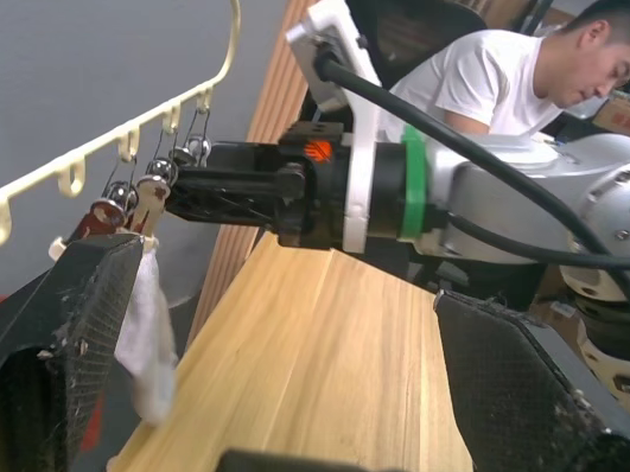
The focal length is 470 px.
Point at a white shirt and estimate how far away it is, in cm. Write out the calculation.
Position in the image: (478, 78)
Opposite edges: (471, 118), (491, 30)
Span in the image = √((491 - 471)² + (118 - 30)²) = 90 px
Real span ≈ 19.0 cm
Depth = focal length · real span / span in the image = 470 · 19.0 / 90 = 99.2 cm
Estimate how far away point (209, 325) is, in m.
0.533
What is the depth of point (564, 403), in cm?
6.7
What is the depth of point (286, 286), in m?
0.607
